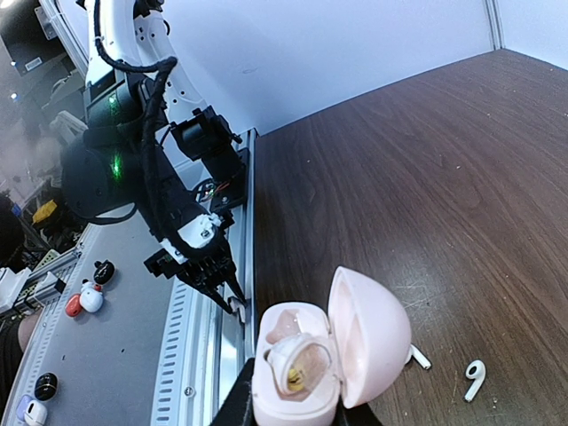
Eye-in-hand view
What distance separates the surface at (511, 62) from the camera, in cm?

Estimated at 49.9 centimeters.

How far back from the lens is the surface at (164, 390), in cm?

It's about 26.9 centimeters away.

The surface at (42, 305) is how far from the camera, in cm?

The camera is 54.4 centimeters from the surface at (42, 305).

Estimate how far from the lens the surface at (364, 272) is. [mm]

That's 294 millimeters.

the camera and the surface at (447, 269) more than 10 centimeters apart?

yes

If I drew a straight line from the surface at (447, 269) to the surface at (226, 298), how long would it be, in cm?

Estimated: 23.8 centimeters.

